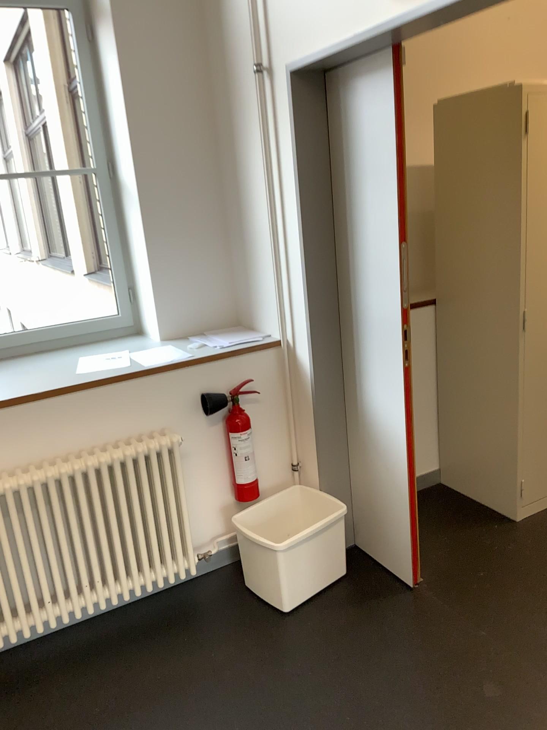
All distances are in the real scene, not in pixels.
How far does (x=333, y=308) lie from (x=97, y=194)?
1320 mm

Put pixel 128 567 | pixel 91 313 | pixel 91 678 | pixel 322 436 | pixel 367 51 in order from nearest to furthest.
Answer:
pixel 367 51, pixel 91 678, pixel 128 567, pixel 322 436, pixel 91 313

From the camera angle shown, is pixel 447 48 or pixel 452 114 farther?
pixel 447 48

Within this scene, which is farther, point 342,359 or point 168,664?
point 342,359

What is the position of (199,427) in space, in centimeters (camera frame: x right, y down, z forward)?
(-30, 30, 255)

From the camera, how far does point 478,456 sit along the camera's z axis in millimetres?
2959

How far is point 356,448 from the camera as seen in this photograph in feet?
8.38

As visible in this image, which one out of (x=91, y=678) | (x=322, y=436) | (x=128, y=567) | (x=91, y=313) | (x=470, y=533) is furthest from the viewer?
(x=91, y=313)

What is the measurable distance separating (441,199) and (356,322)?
88cm

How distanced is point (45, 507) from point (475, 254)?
207 centimetres

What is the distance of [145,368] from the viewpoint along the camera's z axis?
94.9 inches

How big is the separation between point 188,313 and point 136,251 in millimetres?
377

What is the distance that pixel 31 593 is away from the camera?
2.18 metres

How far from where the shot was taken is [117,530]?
2.31 metres

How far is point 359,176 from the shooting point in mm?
2176

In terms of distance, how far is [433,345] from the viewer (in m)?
3.10

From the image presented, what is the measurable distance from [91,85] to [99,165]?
0.35 metres

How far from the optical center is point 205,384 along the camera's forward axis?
254 centimetres

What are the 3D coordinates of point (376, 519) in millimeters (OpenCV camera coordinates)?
(438, 683, 2574)

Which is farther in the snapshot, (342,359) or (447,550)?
(447,550)

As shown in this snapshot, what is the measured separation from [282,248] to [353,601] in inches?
56.6

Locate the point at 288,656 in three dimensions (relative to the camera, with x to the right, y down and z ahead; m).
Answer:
(0.05, 1.05, 2.14)

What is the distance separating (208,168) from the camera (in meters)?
2.84
